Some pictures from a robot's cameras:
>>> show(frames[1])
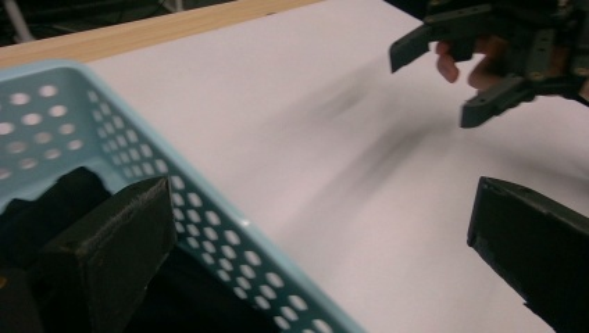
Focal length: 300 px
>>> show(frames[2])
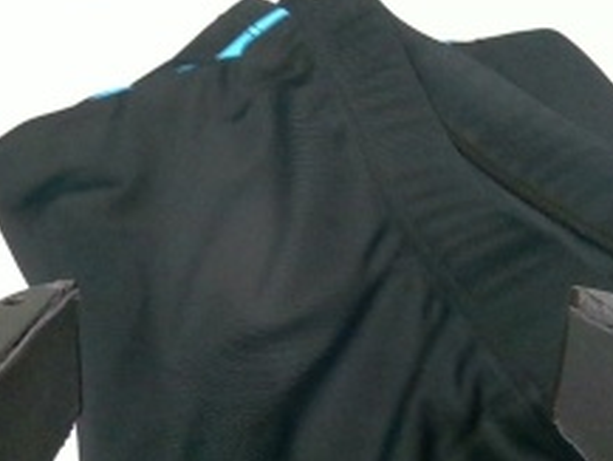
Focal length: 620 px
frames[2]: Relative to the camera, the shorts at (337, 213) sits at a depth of 18 centimetres.
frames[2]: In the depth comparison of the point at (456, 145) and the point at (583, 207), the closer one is the point at (583, 207).
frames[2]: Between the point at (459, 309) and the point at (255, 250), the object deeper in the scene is the point at (255, 250).
